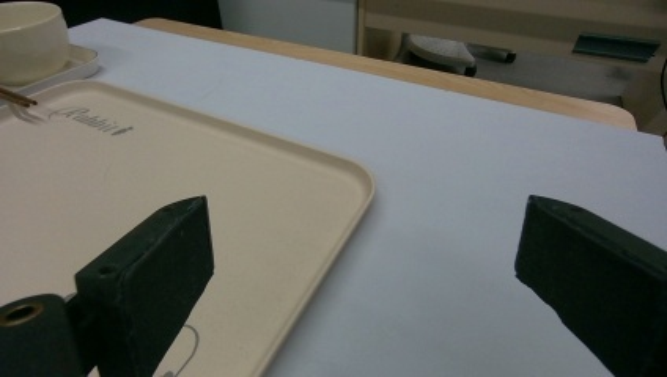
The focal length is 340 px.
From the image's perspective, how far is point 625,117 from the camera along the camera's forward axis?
0.379m

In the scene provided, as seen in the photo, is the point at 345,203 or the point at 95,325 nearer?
the point at 95,325

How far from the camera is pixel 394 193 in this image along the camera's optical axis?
26.0 centimetres

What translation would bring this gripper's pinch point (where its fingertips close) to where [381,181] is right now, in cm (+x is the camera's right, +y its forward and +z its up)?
(2.9, 15.8, 1.2)

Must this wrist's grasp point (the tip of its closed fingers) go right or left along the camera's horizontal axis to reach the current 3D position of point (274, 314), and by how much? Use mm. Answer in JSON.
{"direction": "left", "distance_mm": 41}

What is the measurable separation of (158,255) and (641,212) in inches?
12.25

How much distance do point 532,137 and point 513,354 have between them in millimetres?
212

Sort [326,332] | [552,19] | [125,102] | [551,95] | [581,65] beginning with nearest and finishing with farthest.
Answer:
[326,332] → [125,102] → [551,95] → [552,19] → [581,65]

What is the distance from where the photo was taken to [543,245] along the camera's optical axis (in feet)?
0.255

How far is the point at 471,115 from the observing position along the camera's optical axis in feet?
1.119

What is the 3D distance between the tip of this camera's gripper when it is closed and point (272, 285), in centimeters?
11.2

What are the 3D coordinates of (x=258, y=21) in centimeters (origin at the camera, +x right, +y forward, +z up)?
(-35.3, 162.3, 79.7)

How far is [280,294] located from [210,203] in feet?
0.315

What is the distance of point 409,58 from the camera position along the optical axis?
1.864 m

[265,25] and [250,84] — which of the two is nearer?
[250,84]

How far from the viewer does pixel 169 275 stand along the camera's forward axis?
0.074 m

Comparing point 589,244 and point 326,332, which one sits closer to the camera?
point 589,244

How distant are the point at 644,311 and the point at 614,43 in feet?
4.629

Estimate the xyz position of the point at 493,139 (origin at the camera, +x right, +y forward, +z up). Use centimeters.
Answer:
(14.6, 31.1, 4.5)

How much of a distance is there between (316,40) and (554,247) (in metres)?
1.615

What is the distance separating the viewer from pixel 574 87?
162.4cm

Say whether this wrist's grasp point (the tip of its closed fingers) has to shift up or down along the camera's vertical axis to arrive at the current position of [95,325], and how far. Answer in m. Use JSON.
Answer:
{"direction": "down", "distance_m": 0.018}

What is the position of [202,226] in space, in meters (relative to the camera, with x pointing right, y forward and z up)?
(-0.034, 0.089, -0.010)

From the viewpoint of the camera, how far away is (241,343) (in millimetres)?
177

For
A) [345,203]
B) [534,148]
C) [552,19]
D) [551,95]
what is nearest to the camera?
[345,203]

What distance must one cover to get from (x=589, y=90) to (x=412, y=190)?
1821mm

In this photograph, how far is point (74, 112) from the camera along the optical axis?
350 millimetres
